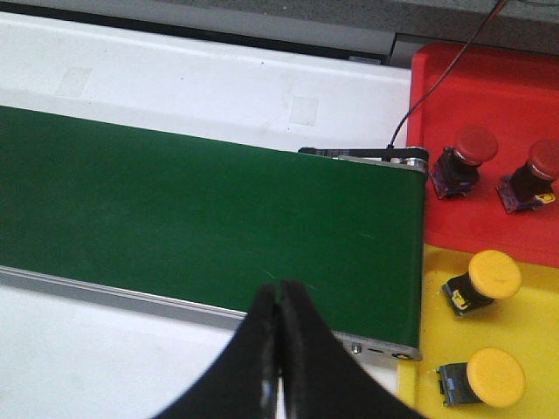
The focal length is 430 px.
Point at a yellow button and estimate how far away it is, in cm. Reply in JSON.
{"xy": [495, 374], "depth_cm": 28.9}
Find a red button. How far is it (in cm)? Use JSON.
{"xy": [476, 144], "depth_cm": 37.8}
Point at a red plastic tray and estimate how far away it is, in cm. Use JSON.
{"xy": [500, 91], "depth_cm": 50.4}
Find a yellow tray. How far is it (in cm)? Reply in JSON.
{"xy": [519, 325], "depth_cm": 38.0}
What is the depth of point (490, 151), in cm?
37.5
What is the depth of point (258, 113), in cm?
49.4
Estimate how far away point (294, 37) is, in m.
0.53
